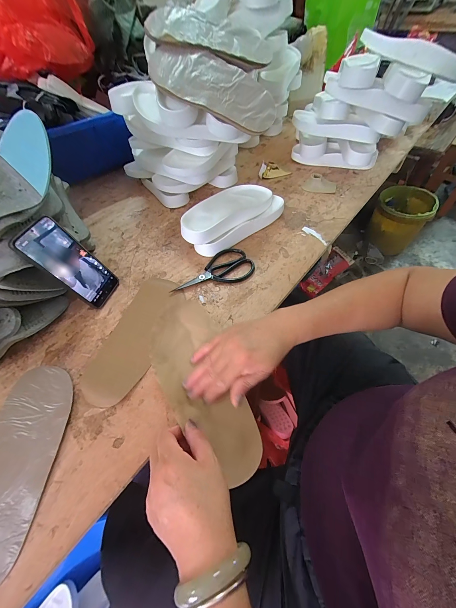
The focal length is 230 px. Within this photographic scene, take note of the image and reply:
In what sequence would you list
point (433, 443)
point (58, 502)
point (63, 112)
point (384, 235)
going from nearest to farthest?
1. point (433, 443)
2. point (58, 502)
3. point (63, 112)
4. point (384, 235)

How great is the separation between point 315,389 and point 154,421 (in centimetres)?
37.3

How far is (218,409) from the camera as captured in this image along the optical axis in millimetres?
319

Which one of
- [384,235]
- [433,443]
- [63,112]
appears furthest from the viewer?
[384,235]

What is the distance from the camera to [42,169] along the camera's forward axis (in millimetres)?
347

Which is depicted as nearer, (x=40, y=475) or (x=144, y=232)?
(x=40, y=475)

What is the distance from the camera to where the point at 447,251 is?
1.389 metres

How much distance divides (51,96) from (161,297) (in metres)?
0.547

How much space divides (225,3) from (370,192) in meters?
0.591

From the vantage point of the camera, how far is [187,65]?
1.389ft

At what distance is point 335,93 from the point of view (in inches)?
22.06

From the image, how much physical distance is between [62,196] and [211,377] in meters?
0.506

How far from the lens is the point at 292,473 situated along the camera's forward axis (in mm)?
357

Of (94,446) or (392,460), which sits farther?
(94,446)

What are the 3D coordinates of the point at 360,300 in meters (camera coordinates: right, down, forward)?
(0.198, -0.006, 0.351)

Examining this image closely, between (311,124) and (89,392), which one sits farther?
(311,124)

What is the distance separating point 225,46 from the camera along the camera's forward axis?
0.434 m

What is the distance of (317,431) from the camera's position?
344mm

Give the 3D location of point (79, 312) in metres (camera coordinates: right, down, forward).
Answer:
(-0.285, 0.016, 0.450)

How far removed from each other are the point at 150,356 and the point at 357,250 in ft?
4.691

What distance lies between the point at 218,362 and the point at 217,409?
68 mm

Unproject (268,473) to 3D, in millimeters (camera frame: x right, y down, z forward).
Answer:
(85, 351, 487)

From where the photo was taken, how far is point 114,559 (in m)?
0.392
